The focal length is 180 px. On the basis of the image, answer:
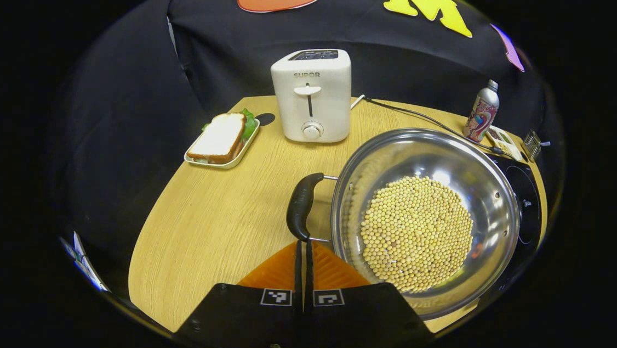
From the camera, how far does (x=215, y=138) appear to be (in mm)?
280

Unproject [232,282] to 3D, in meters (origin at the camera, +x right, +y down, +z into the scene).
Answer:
(-0.092, 0.150, 0.160)

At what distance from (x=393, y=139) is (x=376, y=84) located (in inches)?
15.17

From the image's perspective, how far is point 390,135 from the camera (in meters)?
0.201

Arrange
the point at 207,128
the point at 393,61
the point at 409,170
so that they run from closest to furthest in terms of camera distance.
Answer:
the point at 409,170, the point at 207,128, the point at 393,61

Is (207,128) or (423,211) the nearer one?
(423,211)

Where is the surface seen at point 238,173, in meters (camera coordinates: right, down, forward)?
(-0.116, -0.001, 0.272)

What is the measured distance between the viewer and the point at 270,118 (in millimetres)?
365

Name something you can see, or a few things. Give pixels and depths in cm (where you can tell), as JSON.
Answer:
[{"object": "pot", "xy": [426, 219], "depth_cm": 18.7}, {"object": "induction cooktop", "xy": [526, 205]}, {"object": "white toaster", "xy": [313, 94], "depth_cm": 21.7}, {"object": "wooden table", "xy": [217, 227], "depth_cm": 21.1}, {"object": "bottle", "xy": [483, 110]}, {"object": "sandwich tray", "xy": [222, 140], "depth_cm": 27.5}]

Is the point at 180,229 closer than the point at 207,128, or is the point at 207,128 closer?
the point at 180,229

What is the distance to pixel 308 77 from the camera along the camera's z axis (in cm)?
20.3

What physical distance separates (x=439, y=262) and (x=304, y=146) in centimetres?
28.8

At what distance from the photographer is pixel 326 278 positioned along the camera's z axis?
0.289ft

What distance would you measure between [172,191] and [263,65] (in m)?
0.471

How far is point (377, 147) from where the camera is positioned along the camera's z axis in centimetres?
19.7

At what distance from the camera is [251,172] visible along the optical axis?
0.270 metres

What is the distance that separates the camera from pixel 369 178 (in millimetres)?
208

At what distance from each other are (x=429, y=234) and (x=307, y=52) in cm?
41.7
